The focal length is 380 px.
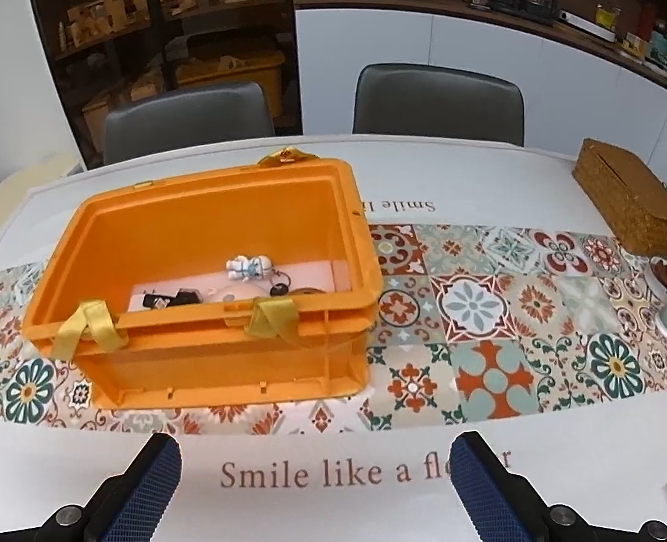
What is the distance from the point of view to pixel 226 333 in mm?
263

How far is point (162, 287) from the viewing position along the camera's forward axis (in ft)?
1.446

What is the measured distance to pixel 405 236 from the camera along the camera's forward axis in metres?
0.519

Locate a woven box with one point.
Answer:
(635, 206)

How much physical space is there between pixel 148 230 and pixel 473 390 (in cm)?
38.9

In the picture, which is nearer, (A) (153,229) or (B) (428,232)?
(A) (153,229)

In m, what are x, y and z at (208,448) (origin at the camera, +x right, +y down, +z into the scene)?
(-0.117, 0.163, 0.313)

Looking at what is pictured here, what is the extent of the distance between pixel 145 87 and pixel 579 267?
1407mm

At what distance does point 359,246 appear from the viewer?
0.939 ft

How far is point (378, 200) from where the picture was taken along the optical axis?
578 millimetres

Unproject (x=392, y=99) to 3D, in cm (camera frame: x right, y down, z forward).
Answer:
(12.3, -36.2, 73.3)

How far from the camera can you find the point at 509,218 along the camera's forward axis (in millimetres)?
561

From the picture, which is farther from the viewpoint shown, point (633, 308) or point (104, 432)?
point (633, 308)

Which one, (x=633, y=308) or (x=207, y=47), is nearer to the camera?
(x=633, y=308)

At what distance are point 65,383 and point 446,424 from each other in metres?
0.432

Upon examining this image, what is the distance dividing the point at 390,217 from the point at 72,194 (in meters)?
0.641

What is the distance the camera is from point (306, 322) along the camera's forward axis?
0.266 m

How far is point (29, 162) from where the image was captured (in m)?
1.413
